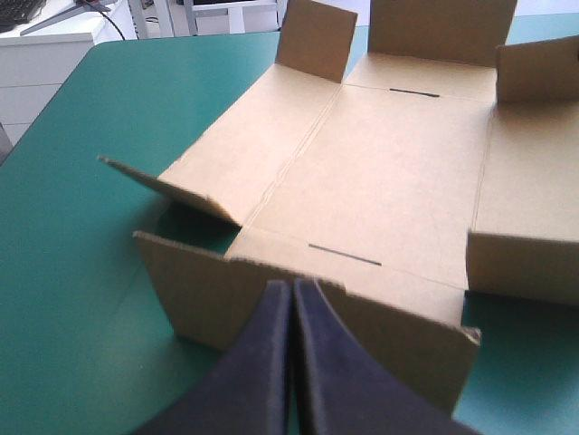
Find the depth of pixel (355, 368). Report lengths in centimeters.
7.6 centimeters
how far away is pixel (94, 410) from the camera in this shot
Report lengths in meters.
0.259 meters
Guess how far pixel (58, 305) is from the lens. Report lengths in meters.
0.315 meters
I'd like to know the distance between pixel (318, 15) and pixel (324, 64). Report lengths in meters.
0.054 meters
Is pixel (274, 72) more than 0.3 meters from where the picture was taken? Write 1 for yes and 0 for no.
1
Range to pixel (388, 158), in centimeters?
42.2 centimeters
